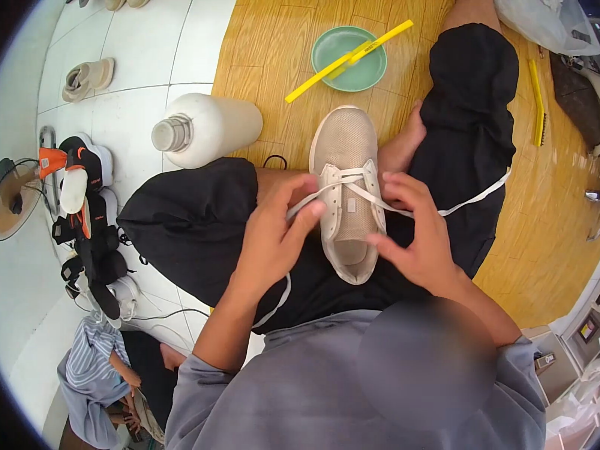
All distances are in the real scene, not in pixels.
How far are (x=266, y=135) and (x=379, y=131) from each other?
0.199 m

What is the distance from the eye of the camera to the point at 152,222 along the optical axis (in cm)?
27.0

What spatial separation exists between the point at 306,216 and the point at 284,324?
0.723ft

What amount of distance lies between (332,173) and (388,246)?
116 mm

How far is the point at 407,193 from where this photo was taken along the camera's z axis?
0.736 feet

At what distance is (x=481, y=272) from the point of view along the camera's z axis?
465 mm

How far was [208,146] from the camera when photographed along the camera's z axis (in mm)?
211

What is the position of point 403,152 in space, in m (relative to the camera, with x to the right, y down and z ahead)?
(0.153, -0.109, 0.308)

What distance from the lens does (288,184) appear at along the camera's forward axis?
0.265 meters

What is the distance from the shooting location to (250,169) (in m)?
0.345

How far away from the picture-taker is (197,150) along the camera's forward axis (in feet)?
0.676

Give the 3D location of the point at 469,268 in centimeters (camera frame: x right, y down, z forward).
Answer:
(25.4, 6.9, 27.5)

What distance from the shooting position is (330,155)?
0.962ft

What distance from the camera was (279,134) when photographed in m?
0.382

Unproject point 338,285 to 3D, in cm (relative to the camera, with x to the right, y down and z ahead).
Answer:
(6.0, 9.5, 35.0)
